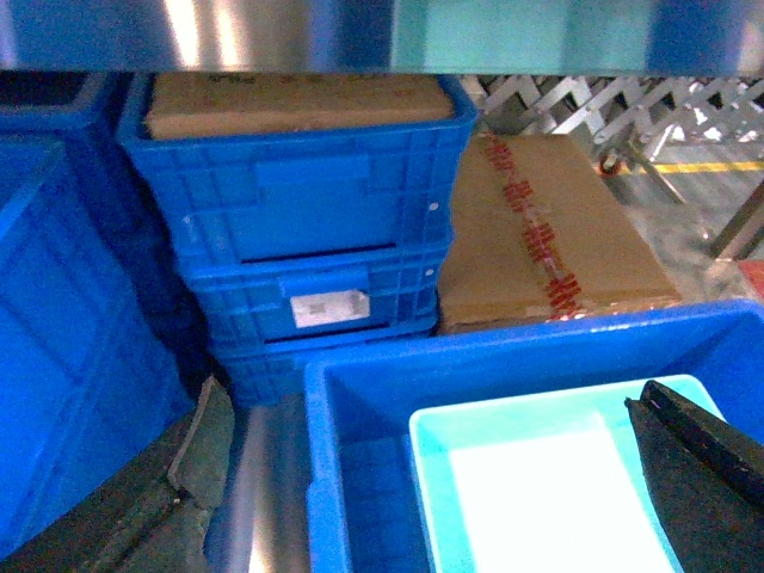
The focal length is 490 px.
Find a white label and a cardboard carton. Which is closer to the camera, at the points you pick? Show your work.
White label: at (328, 310), depth ≈ 60.8 cm
Cardboard carton: at (597, 239), depth ≈ 80.2 cm
Compare the depths: 60.8 < 80.2
Closer to the camera: white label
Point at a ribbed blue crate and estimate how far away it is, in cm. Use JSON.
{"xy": [297, 214], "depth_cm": 49.8}
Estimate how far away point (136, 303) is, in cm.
52.7
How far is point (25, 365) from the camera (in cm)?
35.5
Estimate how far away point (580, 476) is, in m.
0.535
